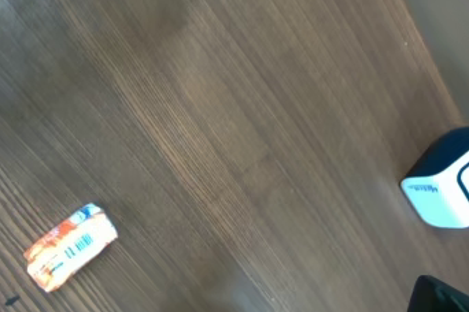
Is the small orange-and-white tissue packet at column 78, row 238 more than 20 mm wide, edge to edge?
a: No b: Yes
b
How long does the small orange-and-white tissue packet at column 78, row 238 measure from end to end?
a: 72 mm b: 117 mm c: 44 mm
a
depth of the small orange-and-white tissue packet at column 78, row 238
a: 355 mm b: 623 mm
a
